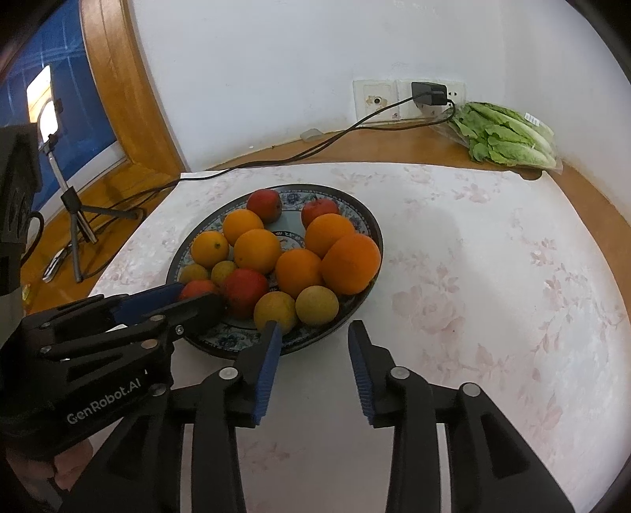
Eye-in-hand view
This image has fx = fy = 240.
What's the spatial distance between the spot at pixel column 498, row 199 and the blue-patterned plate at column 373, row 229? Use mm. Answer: Straight line: 164 millimetres.
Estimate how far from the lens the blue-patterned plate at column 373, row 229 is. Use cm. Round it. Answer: That's 17 centimetres.
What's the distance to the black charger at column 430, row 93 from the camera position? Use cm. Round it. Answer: I'd estimate 30 centimetres.
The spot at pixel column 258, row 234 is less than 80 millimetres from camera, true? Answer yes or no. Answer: No
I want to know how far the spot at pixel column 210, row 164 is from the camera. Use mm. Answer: 392 millimetres from the camera.
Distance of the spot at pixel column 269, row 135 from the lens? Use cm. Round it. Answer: I'd say 38 centimetres.
